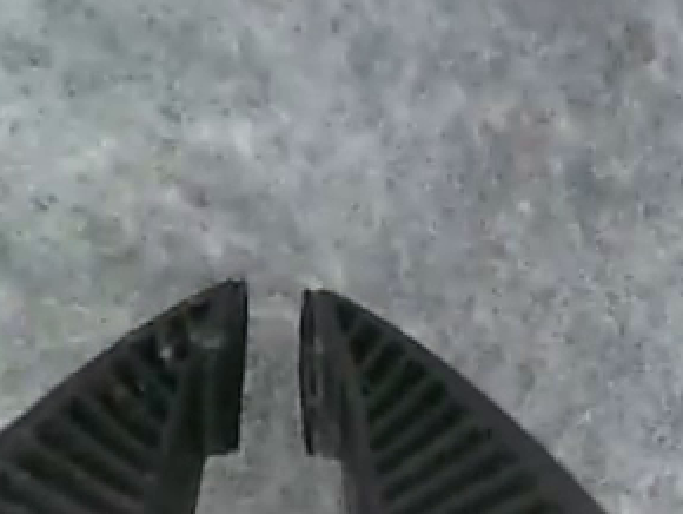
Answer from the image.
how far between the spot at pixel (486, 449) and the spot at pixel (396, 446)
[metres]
Just about 0.009m.
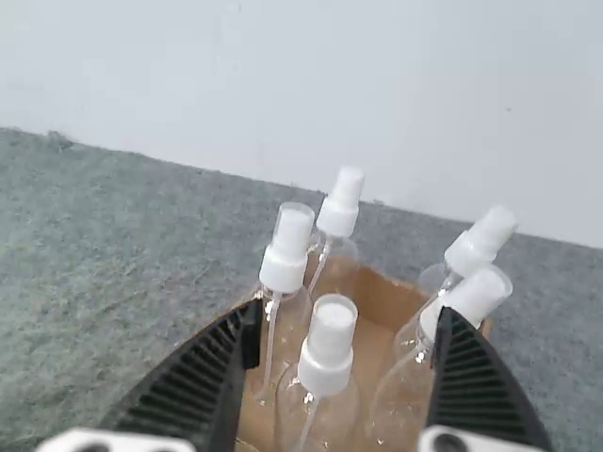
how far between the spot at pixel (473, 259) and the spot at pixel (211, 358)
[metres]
Just about 0.176m.
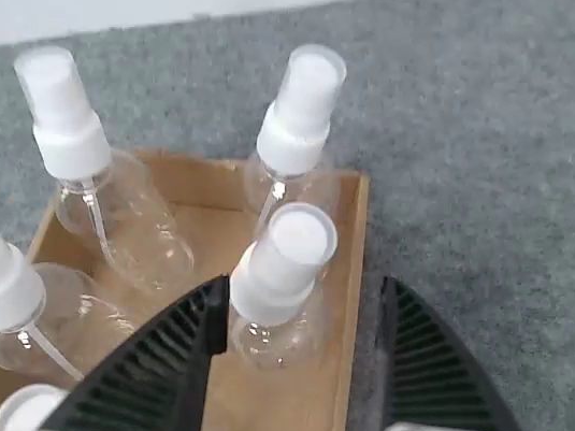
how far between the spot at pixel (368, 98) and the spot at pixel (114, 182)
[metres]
Just about 0.201m.
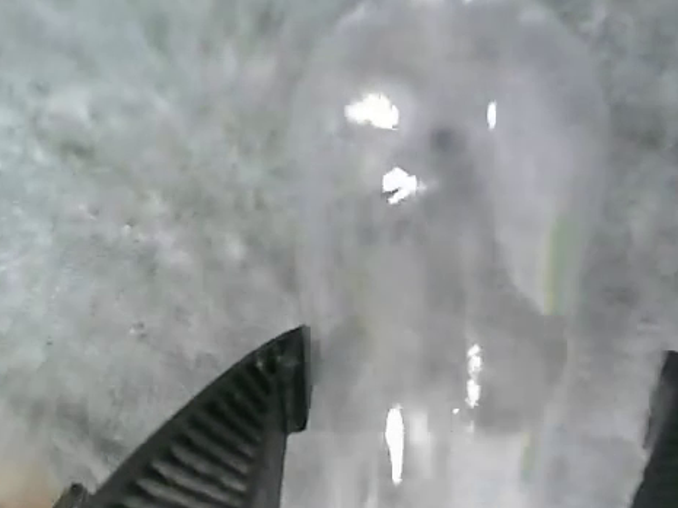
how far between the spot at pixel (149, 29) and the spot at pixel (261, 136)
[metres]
Just about 0.025m.
